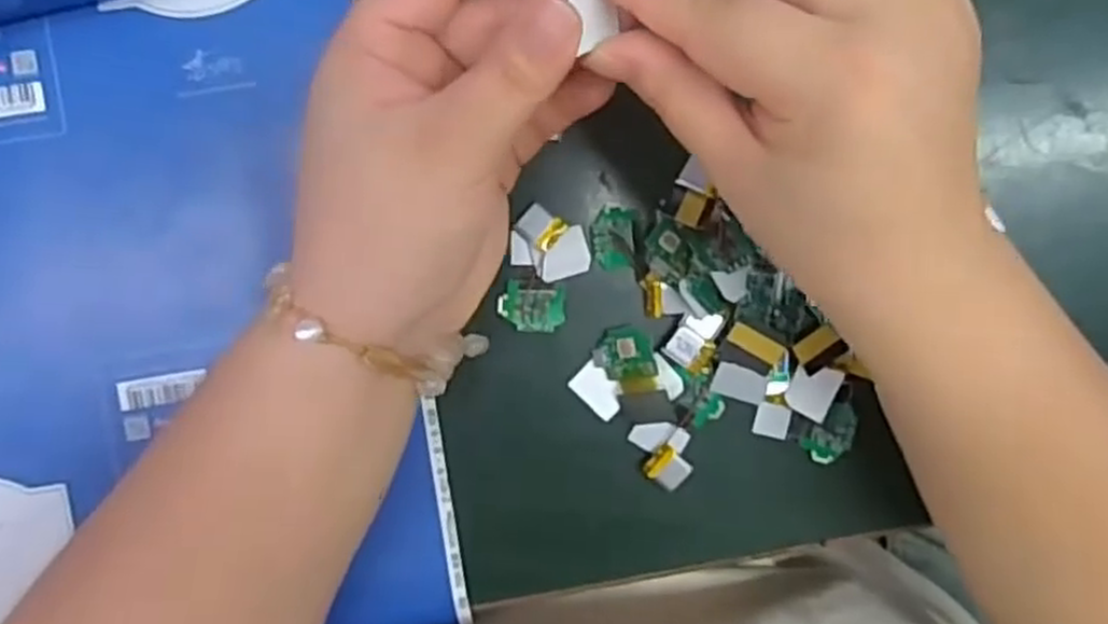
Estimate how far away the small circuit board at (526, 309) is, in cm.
32.7
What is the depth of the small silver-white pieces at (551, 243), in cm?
32.7
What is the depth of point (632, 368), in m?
0.321
